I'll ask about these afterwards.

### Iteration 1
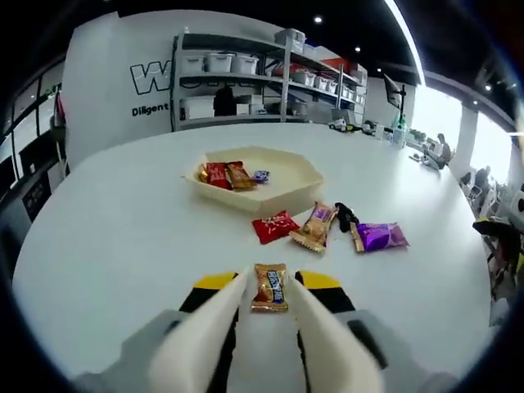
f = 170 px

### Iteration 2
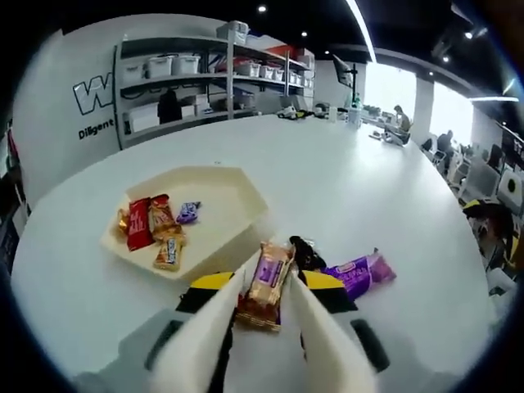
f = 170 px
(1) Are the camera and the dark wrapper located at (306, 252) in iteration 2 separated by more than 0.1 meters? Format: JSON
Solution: {"value": true}
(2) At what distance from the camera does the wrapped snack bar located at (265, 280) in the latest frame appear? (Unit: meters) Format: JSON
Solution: {"value_m": 0.117}
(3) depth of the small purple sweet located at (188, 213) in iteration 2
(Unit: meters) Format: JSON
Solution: {"value_m": 0.189}
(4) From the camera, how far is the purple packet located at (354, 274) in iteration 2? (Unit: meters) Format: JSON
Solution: {"value_m": 0.120}
